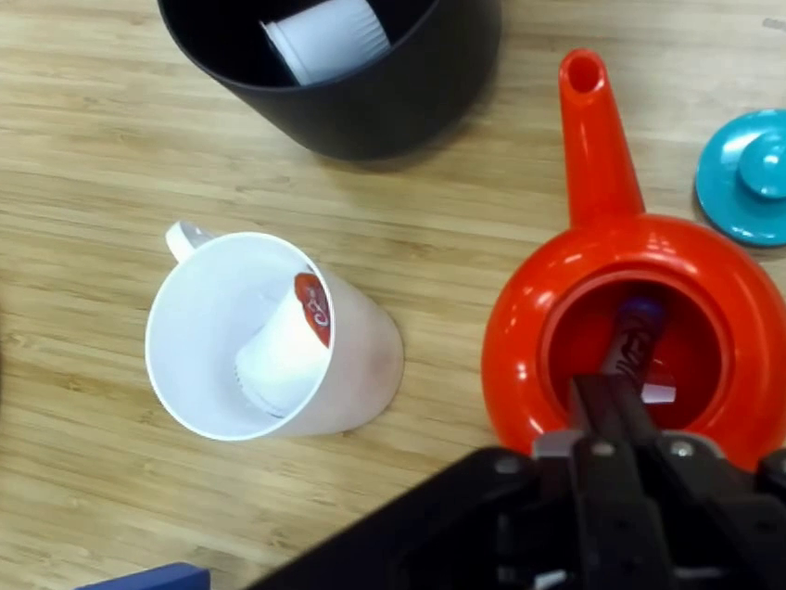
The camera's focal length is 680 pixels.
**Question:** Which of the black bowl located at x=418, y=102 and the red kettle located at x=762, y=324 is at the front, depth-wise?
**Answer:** In the depth comparison of the black bowl located at x=418, y=102 and the red kettle located at x=762, y=324, the closer one is the red kettle.

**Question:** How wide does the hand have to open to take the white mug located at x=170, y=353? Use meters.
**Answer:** The real-world width of the white mug located at x=170, y=353 is close to 0.097 m.

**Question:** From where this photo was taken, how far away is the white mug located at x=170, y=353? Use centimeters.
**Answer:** The camera is separated from the white mug located at x=170, y=353 by 24.6 cm.

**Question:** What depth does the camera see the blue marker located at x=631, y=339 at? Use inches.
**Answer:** Seen from the camera, the blue marker located at x=631, y=339 lies at a depth of 8.6 in.

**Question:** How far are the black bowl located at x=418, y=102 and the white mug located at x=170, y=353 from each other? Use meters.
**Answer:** The 3D distance between the black bowl located at x=418, y=102 and the white mug located at x=170, y=353 comes to 0.134 m.

